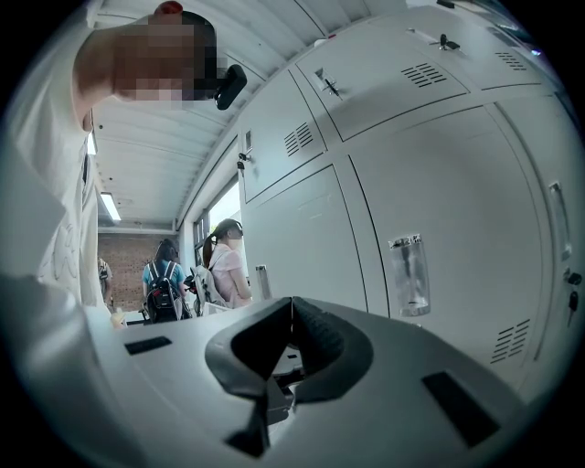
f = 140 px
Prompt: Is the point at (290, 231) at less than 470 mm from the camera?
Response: Yes

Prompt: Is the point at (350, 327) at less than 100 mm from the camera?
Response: Yes

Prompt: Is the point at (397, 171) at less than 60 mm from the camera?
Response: No

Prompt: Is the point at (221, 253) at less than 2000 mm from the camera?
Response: Yes

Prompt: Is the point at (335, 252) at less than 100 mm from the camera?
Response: No

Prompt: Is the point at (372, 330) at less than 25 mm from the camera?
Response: No

